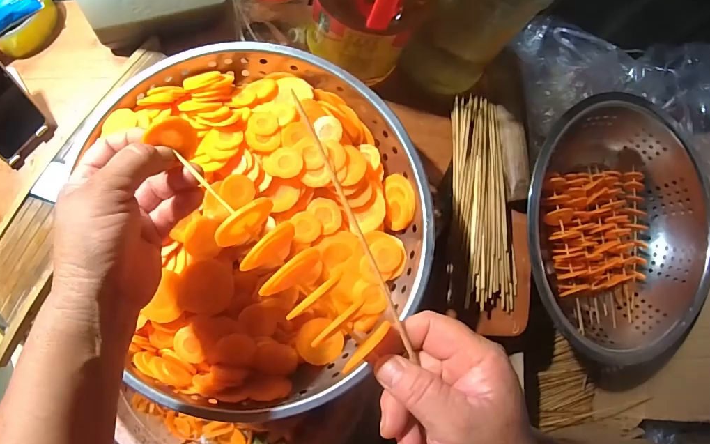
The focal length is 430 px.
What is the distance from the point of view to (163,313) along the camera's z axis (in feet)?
1.096

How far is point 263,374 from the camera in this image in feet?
1.176

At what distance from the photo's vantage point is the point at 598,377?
706 millimetres

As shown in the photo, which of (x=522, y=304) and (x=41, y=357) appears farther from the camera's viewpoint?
(x=522, y=304)

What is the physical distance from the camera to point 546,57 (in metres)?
0.602

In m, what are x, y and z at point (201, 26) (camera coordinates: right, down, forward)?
(-0.177, -0.235, 0.450)

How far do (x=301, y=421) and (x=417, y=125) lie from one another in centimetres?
41.9

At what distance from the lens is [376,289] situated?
39.2 cm

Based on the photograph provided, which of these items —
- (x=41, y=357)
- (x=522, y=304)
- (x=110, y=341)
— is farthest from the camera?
(x=522, y=304)

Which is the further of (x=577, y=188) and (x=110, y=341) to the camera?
(x=577, y=188)

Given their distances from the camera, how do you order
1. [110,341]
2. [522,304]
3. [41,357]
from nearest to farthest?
[41,357] → [110,341] → [522,304]

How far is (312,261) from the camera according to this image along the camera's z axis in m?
0.249

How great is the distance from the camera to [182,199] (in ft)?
0.882

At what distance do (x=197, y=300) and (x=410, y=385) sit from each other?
0.206 m

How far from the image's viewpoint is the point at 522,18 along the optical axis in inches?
14.30

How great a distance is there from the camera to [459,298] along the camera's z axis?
45.6cm

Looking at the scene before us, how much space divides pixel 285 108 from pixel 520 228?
318mm

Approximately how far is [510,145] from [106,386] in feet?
1.576

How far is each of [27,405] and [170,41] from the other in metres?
0.429

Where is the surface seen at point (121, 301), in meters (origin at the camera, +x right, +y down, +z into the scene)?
(-0.131, 0.044, 0.213)

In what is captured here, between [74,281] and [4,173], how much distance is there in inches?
13.79

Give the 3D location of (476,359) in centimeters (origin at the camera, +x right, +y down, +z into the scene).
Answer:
(6.9, 7.5, 22.4)
